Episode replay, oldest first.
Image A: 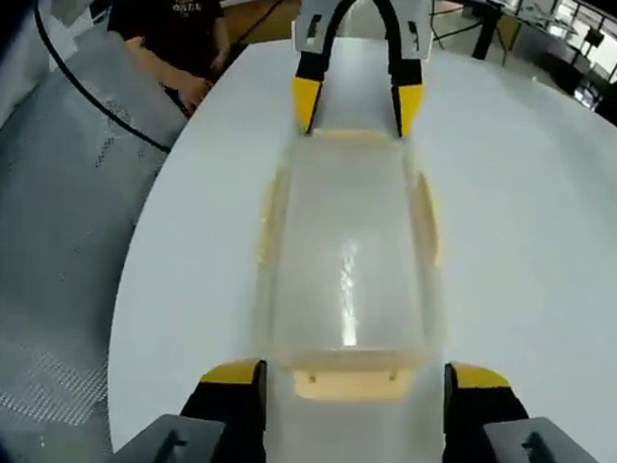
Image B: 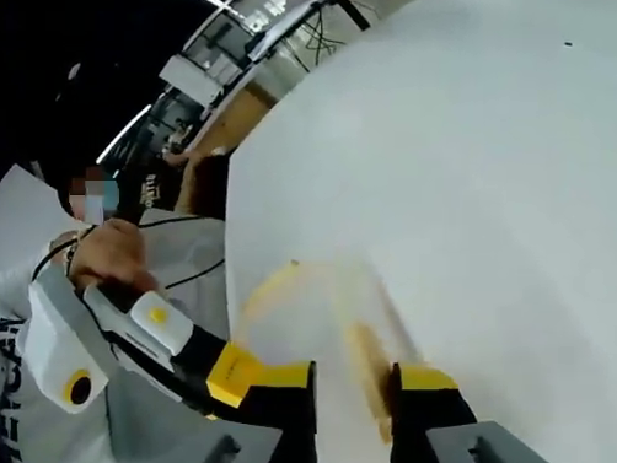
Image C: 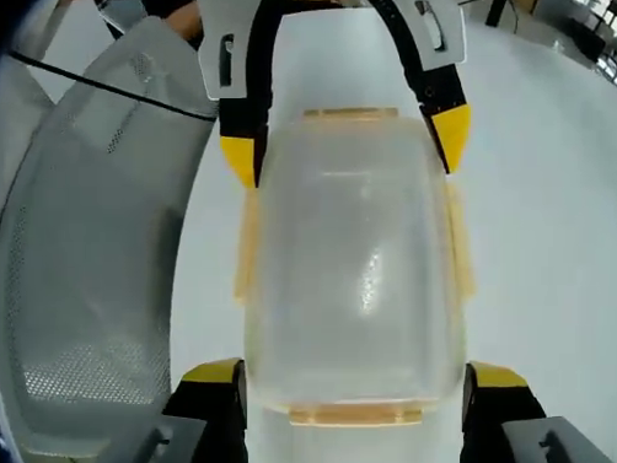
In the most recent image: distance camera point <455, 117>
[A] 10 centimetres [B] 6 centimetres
A
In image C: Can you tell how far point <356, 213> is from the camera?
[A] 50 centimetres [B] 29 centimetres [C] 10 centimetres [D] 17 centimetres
D
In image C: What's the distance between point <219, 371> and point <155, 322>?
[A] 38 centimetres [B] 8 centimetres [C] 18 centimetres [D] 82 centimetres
C
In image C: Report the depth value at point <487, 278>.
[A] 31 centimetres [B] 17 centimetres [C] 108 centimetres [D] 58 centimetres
B
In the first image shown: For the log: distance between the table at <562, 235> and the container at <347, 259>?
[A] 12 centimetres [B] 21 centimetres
B
